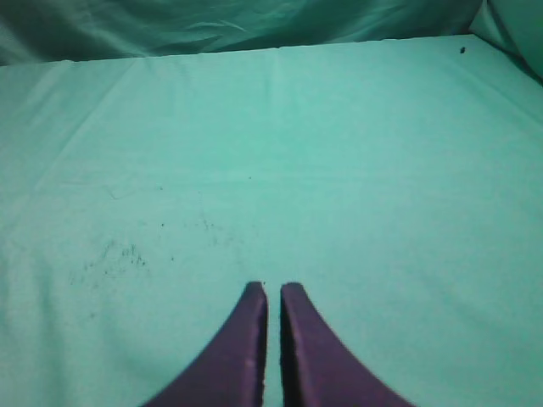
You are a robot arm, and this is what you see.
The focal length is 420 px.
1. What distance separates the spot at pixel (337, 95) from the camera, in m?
Approximately 0.515 m.
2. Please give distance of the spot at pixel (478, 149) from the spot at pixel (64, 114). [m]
Approximately 0.496 m.
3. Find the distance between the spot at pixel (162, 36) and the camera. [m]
Approximately 0.718 m.
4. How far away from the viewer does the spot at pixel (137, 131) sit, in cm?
Approximately 49.4 cm.
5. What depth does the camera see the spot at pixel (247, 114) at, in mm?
Approximately 500 mm.
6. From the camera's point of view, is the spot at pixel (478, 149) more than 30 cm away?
Yes.
